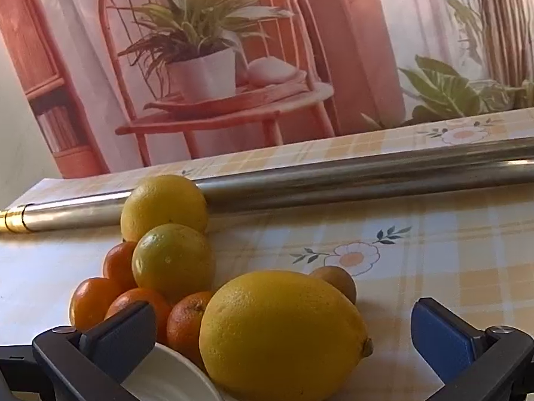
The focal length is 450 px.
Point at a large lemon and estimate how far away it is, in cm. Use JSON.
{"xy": [282, 339], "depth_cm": 14.7}
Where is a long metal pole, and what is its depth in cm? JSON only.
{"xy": [521, 160], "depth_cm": 24.0}
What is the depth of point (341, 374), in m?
0.150
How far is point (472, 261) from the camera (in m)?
0.209
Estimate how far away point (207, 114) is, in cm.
79.8
